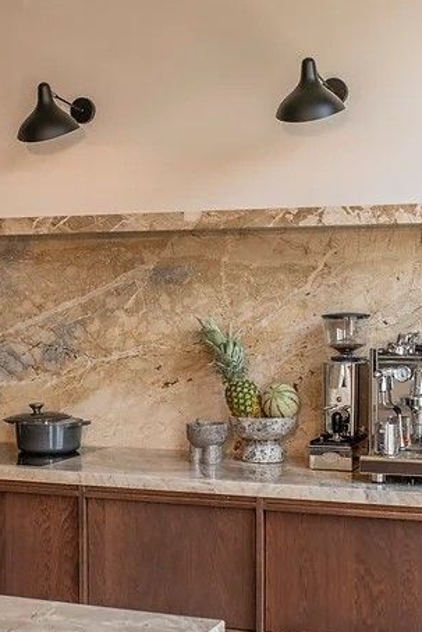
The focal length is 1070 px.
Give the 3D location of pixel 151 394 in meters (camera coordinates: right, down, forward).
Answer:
(-0.21, 0.28, 3.79)

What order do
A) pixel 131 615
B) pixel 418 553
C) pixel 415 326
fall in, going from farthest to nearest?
1. pixel 415 326
2. pixel 418 553
3. pixel 131 615

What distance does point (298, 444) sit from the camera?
3616mm

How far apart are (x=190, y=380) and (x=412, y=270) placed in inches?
33.5

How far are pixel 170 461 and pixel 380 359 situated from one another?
0.78m

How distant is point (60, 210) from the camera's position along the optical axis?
3920 millimetres

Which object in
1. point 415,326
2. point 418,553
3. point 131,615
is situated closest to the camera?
point 131,615

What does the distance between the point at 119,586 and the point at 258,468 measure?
566 millimetres

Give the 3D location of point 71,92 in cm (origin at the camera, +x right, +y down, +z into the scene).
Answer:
(-51, -81, 390)

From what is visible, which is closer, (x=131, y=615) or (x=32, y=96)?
(x=131, y=615)

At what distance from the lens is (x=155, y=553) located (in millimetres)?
3190

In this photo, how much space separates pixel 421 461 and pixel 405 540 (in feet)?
0.76

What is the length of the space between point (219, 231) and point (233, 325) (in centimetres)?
32

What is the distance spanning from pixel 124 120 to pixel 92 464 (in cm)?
125

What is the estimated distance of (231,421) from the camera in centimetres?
355

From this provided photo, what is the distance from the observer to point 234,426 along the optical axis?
3.47 m

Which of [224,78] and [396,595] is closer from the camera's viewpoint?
[396,595]

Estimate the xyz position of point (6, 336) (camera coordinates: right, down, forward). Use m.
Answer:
(-0.77, 0.08, 3.98)

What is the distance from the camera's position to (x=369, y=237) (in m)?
3.55

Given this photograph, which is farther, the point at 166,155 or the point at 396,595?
the point at 166,155

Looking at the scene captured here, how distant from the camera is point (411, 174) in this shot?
3.51m

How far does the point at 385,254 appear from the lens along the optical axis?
3527 millimetres

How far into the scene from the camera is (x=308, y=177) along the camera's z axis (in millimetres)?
3611
